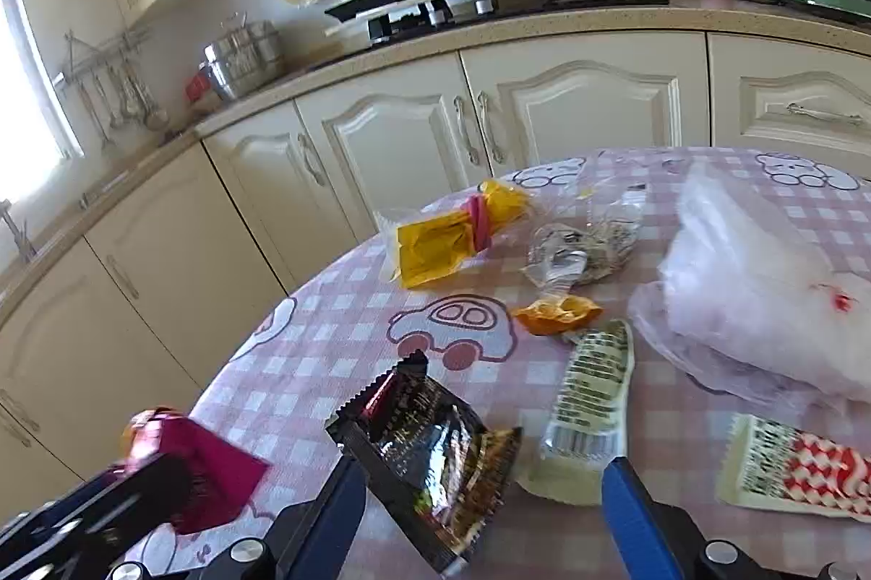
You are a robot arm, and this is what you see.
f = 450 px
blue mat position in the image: not in the image
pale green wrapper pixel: (588,398)
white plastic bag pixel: (780,300)
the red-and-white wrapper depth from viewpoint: 11.1 centimetres
